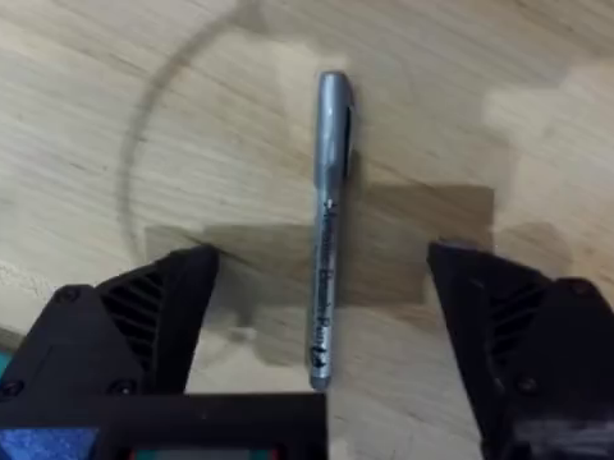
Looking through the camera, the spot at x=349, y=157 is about 19.0 cm away.
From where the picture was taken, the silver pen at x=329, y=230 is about 19.5 cm away.
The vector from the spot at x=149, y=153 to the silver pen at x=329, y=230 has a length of 8.3 cm.
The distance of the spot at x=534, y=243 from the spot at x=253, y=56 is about 14.2 cm.
